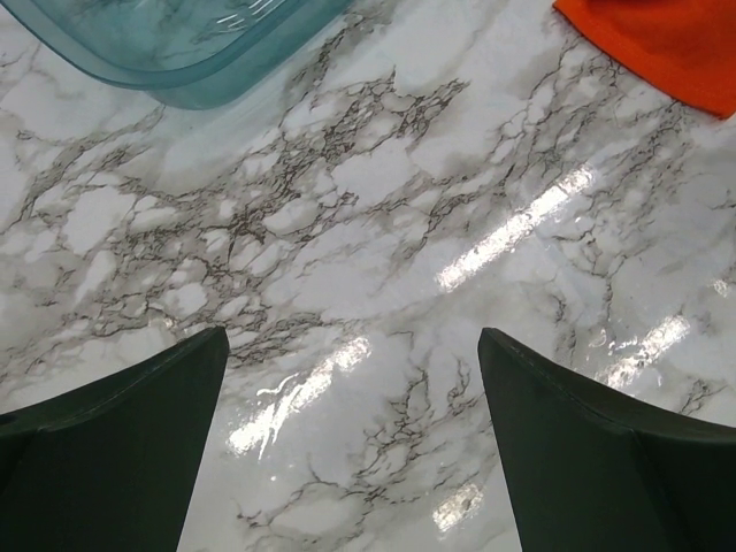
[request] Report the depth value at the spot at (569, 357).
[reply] 0.292 m
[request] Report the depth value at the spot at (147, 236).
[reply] 0.323 m
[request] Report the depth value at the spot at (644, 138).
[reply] 0.321 m
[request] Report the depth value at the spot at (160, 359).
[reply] 0.113 m
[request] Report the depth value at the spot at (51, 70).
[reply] 0.357 m
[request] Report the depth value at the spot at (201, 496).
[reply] 0.284 m
